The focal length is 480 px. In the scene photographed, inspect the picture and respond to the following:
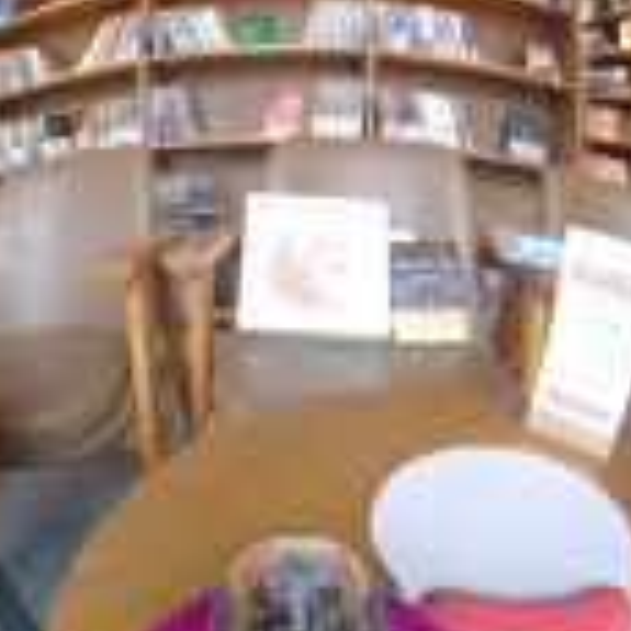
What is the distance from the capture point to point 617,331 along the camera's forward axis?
0.409 meters

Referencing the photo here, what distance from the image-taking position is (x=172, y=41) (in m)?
1.641

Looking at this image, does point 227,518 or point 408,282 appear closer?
point 227,518

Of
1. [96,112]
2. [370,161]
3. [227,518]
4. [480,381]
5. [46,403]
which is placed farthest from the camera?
[96,112]

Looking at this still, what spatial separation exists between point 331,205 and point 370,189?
11.3 centimetres

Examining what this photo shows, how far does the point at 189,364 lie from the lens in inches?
52.21

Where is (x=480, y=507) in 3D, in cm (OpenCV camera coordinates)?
(14.0, 15.4, 36.1)

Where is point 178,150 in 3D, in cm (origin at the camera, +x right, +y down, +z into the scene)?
(-59.9, -76.4, 201.9)

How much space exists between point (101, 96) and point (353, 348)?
1.833 meters

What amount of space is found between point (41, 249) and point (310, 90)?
1427 millimetres

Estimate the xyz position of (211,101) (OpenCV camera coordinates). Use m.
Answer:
(-0.450, -0.986, 1.980)

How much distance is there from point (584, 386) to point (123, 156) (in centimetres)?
104.2

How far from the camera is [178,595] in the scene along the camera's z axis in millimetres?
270

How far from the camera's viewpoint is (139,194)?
3.367ft

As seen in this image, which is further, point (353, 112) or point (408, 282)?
point (353, 112)

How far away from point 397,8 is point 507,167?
2.993ft

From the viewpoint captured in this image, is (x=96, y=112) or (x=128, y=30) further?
(x=96, y=112)

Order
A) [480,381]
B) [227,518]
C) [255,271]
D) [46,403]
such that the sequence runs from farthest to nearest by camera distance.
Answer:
[255,271] > [480,381] > [46,403] > [227,518]

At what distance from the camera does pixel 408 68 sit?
189.4 centimetres

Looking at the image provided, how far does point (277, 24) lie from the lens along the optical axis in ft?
6.087

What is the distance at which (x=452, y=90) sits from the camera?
1.959 meters

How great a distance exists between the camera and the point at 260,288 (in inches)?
37.64

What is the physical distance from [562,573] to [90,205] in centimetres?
111.8
